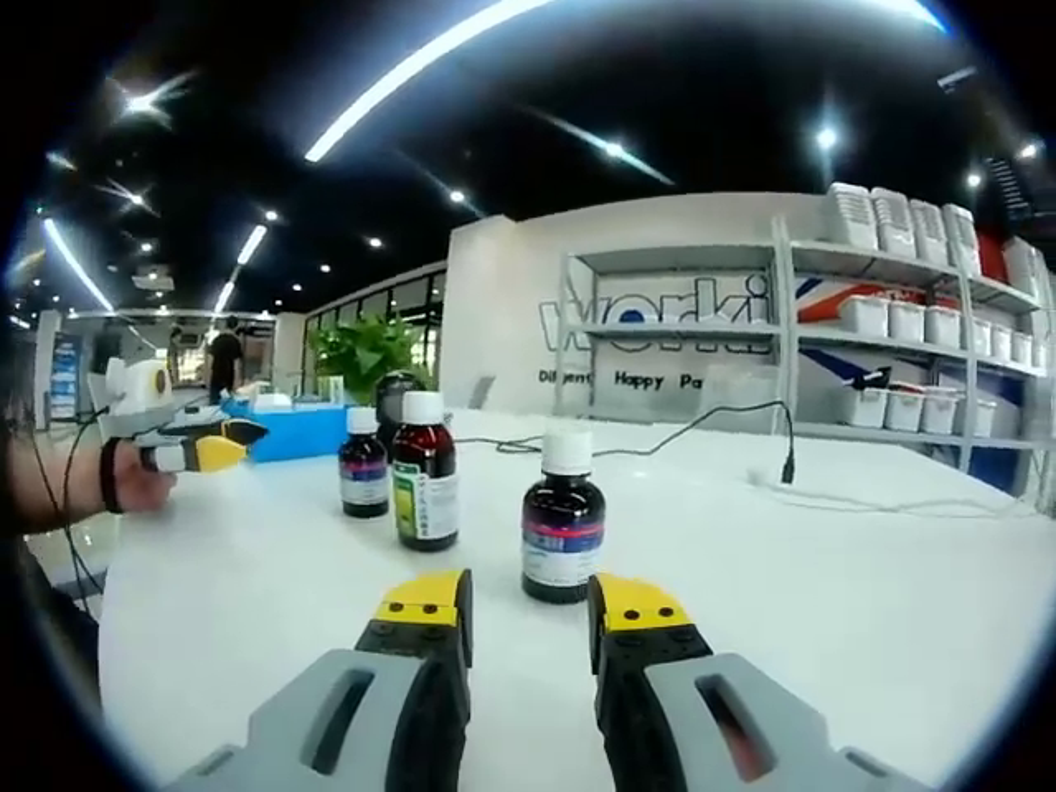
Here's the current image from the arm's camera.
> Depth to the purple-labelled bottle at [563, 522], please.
Roughly 18 cm.
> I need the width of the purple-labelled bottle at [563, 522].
5 cm wide.
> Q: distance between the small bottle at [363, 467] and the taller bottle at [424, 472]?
Straight line: 10 cm.
